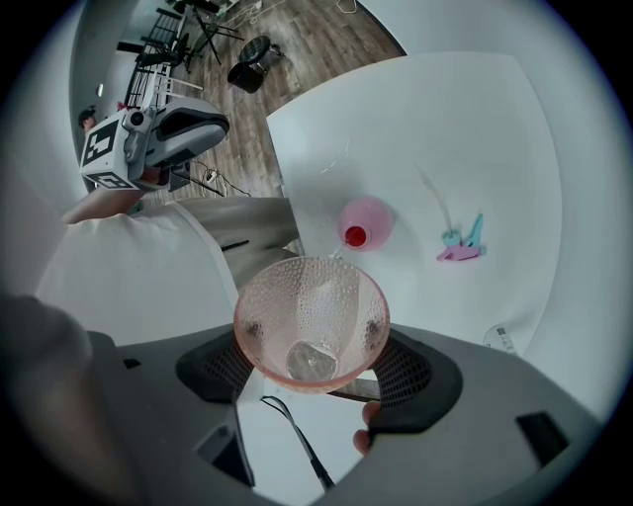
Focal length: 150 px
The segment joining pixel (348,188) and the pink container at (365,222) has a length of 153 millimetres.
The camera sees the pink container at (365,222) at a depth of 139 millimetres.
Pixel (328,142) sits 248 millimetres from the camera.
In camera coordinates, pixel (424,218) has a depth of 220 millimetres.
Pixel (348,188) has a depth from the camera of 262 millimetres.
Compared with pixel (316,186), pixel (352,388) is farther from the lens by 1181 millimetres.
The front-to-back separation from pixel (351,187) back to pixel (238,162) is 1045 millimetres.
